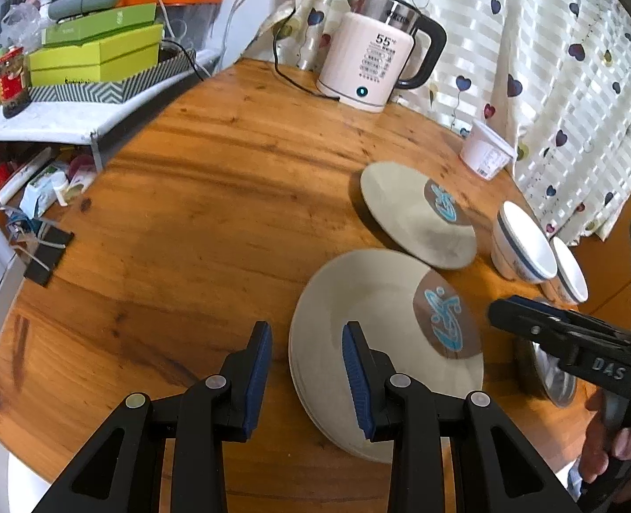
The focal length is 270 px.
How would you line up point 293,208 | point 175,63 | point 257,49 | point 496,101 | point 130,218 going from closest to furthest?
point 130,218 < point 293,208 < point 175,63 < point 257,49 < point 496,101

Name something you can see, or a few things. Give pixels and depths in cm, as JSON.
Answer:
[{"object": "white tub", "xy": [485, 150], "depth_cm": 42.0}, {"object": "pale electric kettle", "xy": [373, 62], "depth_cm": 37.5}]

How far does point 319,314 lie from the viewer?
0.168 m

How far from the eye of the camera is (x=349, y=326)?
11.4 cm

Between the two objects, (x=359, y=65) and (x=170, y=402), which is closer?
(x=170, y=402)

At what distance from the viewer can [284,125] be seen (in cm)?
32.1

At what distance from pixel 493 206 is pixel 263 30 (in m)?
0.566

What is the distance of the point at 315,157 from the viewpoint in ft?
0.964

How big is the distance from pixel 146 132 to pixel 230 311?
23.8 cm

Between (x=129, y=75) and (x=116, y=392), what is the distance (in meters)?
0.446

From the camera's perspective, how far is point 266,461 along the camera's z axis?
0.384 feet

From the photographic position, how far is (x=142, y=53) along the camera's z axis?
281 millimetres

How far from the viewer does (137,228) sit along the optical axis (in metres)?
0.175

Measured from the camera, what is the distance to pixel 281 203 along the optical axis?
0.768 ft

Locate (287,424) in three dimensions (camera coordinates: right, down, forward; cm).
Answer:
(-1.5, 9.6, 13.4)

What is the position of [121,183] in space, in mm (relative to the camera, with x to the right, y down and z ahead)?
(-175, -67, 193)

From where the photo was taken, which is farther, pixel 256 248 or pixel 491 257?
pixel 491 257

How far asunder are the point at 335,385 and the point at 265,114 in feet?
1.086
